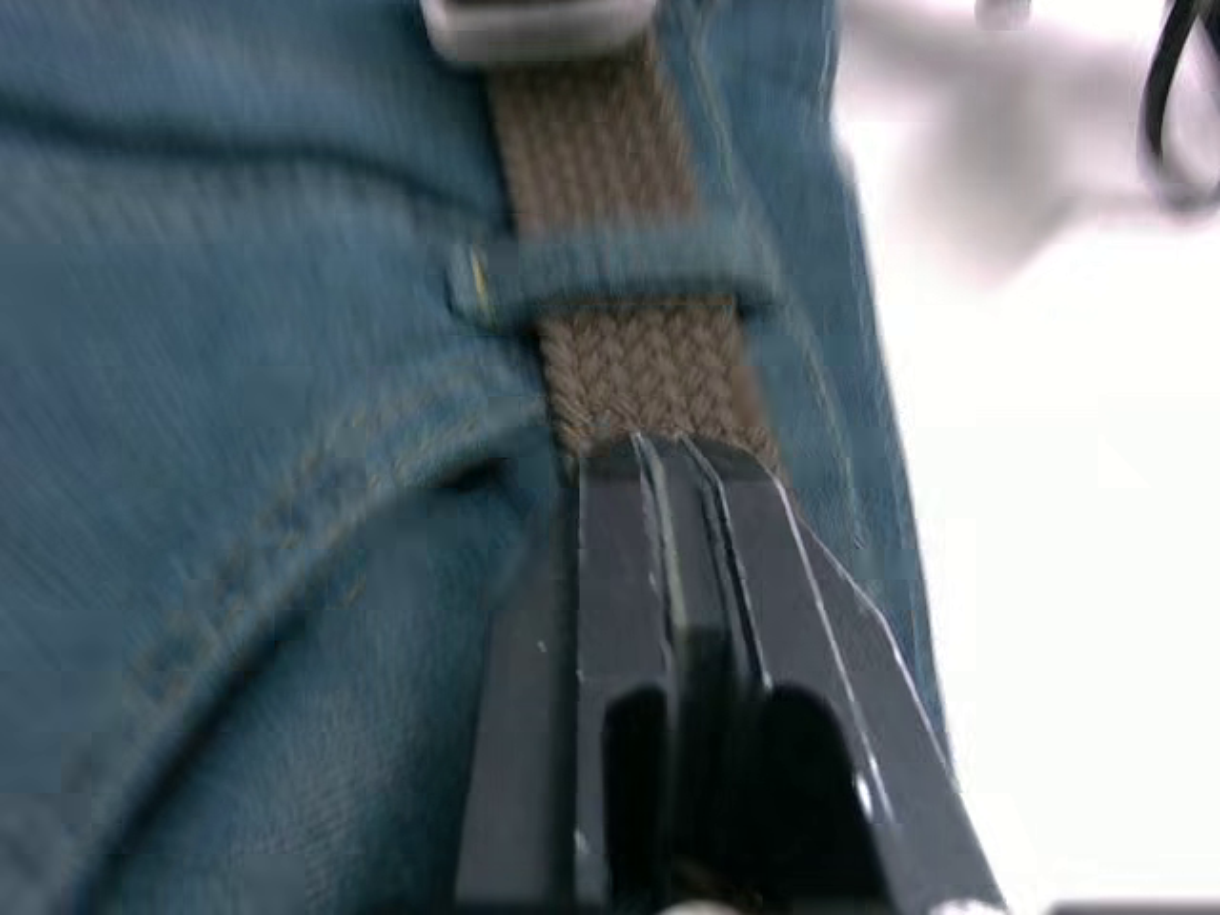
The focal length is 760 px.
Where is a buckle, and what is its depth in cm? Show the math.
Position in the image: (477, 33)
Endpoints: (429, 33), (639, 33)
Apparent size = 639 - 429 = 210 px
Real size ≈ 3.1 cm
Depth = focal length * real size / apparent size = 760 * 3.1 / 210 = 11.2 cm
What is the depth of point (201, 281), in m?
0.086
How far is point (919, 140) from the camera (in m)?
0.181
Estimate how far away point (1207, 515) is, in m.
0.151
